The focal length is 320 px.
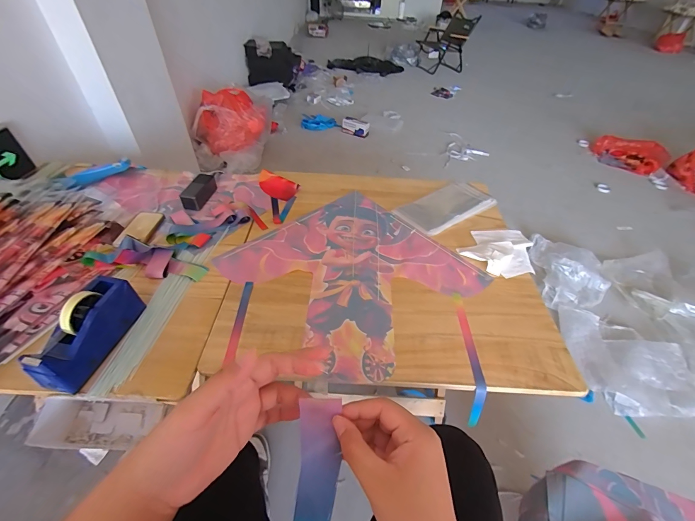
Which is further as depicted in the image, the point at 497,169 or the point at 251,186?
the point at 497,169

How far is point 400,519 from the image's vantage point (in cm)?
23.9

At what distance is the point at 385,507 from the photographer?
245 millimetres

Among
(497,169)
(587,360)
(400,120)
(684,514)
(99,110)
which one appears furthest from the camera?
(400,120)

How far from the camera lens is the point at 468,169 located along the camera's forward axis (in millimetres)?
2159

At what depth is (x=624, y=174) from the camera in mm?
2049

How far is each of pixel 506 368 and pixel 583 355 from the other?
813mm

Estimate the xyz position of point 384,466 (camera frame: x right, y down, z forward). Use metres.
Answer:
(0.030, 0.168, 0.257)

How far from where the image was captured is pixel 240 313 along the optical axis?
2.338 ft

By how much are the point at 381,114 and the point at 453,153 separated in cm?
73.6

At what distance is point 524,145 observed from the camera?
2326 mm

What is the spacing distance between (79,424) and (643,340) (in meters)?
1.81

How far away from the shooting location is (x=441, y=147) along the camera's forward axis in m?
2.31

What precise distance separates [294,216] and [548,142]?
2316 millimetres

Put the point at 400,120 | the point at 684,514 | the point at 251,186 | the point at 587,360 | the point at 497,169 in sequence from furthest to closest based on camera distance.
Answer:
the point at 400,120 > the point at 497,169 > the point at 587,360 > the point at 251,186 > the point at 684,514

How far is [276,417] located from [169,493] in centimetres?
10.8

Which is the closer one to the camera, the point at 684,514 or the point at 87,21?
the point at 684,514

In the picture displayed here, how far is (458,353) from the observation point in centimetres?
66.0

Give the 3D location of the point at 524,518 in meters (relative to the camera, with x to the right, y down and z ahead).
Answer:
(0.314, 0.459, 0.561)

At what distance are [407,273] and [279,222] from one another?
401mm

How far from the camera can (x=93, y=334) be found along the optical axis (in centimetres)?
57.7

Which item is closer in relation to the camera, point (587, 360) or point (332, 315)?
point (332, 315)

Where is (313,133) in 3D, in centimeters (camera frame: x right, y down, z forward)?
(-26.2, -99.0, 246.2)
